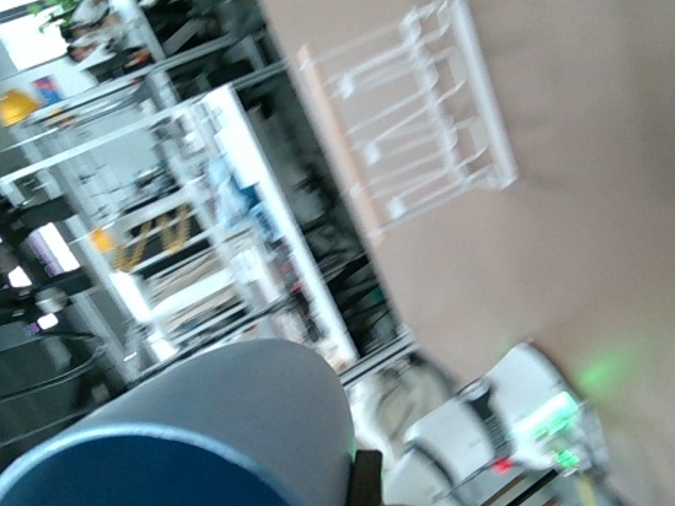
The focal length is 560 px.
> please estimate depth for point (453, 77)
69.2 cm.
> Which of these is closer to the viewer: point (659, 389) or point (595, 26)?
Point (595, 26).
> Work out how far point (671, 377) is from the camera's viewpoint.
57.8 cm.
> Depth estimate for point (624, 81), please.
46.5 cm.
> Distance of point (518, 109) from camera < 46 cm? Yes or no?
No.
> Looking at this photo, what's the depth of point (148, 386)?
14.2 cm.
> Measure the straight-line distance from point (671, 377) to point (624, 81).
32.8 cm.
